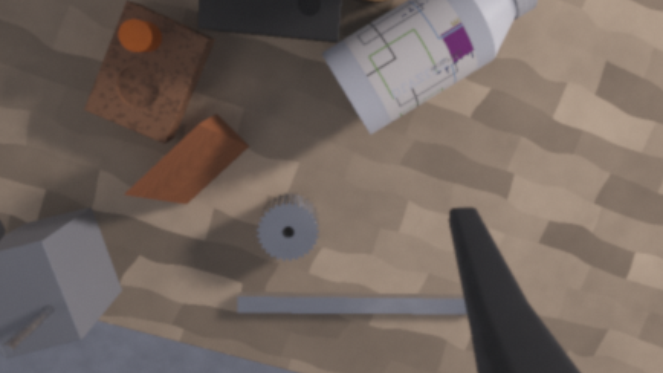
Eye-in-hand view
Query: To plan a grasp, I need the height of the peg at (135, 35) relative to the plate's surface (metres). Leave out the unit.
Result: 0.018
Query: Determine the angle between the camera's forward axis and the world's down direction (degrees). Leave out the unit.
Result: 16
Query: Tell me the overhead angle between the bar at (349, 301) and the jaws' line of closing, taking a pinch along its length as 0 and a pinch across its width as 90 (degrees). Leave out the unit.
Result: 5
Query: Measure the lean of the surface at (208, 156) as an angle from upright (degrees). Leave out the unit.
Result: 31
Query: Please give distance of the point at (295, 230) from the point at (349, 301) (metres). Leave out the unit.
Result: 0.073
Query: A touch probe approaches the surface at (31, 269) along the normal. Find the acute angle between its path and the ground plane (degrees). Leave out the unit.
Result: 90
